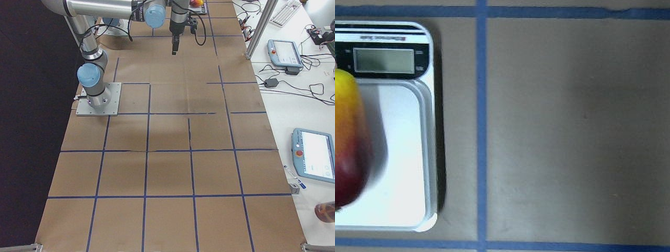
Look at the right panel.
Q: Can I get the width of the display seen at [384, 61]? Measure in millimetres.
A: 23 mm
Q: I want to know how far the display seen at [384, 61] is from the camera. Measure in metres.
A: 0.376 m
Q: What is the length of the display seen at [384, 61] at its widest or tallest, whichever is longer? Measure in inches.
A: 2.2 in
